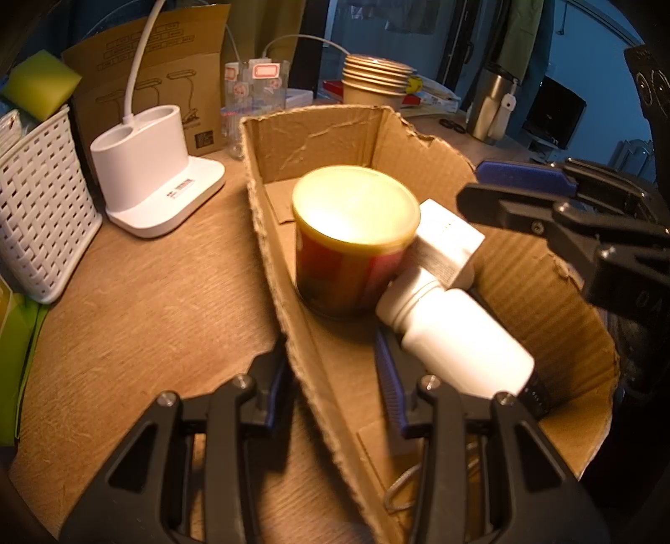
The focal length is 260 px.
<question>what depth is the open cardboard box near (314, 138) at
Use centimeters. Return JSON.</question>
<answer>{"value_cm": 19.1}</answer>
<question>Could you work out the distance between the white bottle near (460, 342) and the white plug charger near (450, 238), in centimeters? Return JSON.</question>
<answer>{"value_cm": 5.5}</answer>
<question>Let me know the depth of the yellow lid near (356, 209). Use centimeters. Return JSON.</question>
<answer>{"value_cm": 10.1}</answer>
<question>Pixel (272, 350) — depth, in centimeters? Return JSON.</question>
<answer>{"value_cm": 10.0}</answer>
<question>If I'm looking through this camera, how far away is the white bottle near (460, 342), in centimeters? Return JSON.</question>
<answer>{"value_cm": 9.2}</answer>
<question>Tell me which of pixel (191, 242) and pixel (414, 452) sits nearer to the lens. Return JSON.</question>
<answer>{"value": "pixel (414, 452)"}</answer>
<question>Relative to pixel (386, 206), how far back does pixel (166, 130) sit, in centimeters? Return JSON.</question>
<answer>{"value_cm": 5.0}</answer>
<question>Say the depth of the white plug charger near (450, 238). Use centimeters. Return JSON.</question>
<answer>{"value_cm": 12.1}</answer>
